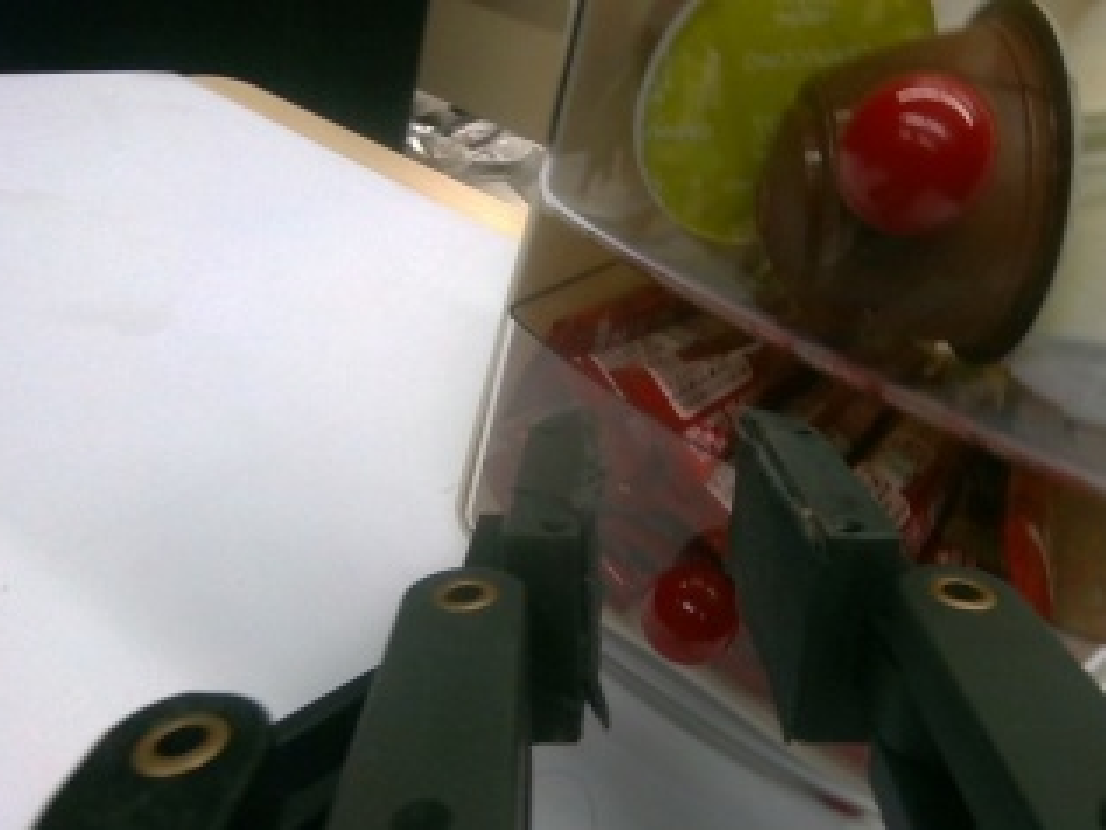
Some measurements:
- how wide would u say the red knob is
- 17 mm
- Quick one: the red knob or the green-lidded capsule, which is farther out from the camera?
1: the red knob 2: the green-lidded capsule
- 2: the green-lidded capsule
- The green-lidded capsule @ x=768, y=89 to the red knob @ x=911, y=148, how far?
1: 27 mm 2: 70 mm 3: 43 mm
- 3: 43 mm
